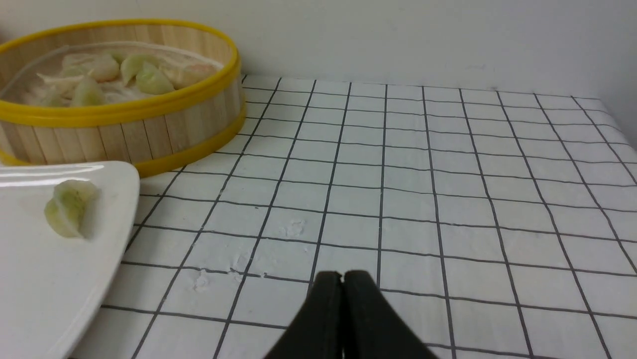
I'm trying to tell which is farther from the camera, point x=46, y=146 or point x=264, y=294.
point x=46, y=146
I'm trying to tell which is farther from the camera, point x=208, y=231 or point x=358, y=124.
point x=358, y=124
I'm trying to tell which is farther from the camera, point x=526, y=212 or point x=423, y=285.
point x=526, y=212
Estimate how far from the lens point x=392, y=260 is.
approx. 33.5 cm
